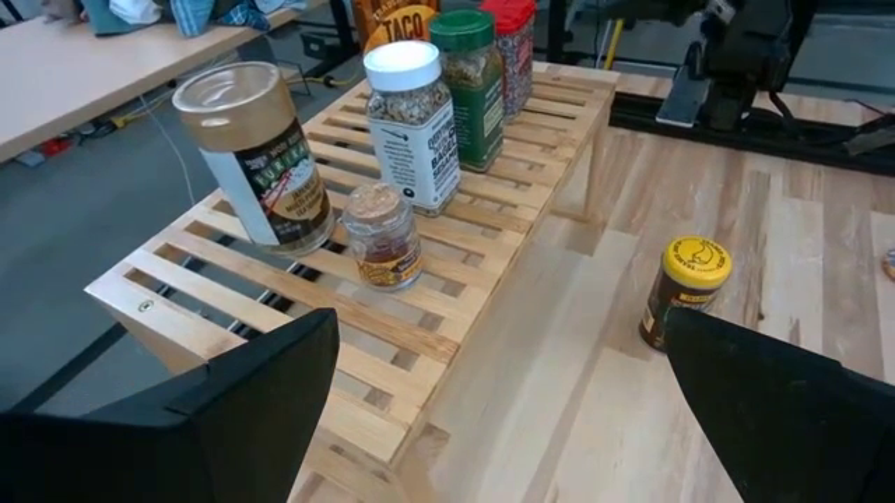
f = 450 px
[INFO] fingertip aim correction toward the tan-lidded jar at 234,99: 125 mm left, 52 mm up
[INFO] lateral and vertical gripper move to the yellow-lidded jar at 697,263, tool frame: 182 mm right, 71 mm down
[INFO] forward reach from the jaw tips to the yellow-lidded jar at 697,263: 235 mm
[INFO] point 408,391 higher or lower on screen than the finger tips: lower
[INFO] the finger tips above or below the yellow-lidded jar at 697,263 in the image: below
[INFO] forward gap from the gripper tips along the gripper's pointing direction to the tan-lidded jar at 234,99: 153 mm
